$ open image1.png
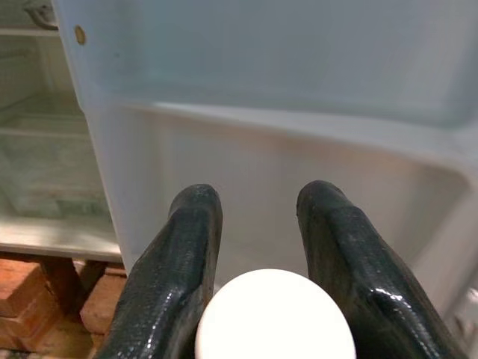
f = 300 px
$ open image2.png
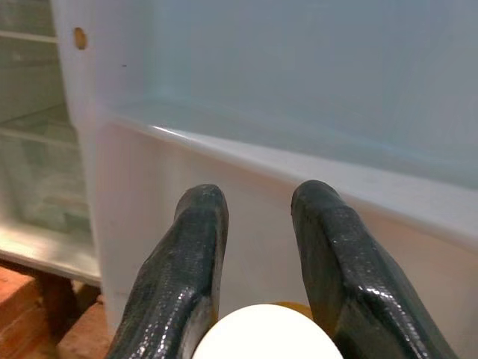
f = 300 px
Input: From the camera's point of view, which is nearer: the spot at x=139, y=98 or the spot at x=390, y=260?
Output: The closer one is the spot at x=390, y=260.
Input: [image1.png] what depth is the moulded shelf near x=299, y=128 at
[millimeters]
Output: Roughly 226mm from the viewpoint.
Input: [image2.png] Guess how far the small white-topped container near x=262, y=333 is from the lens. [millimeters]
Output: Its depth is about 57mm.
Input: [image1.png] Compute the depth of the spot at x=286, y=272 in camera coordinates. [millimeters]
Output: The spot at x=286, y=272 sits about 63mm away.
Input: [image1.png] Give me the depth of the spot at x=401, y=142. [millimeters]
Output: About 207mm from the camera.
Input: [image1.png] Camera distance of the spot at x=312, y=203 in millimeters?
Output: I'd estimate 87mm.
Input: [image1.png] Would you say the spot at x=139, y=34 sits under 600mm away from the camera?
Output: Yes
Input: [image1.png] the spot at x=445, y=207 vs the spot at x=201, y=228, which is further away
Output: The spot at x=445, y=207 is the more distant one.
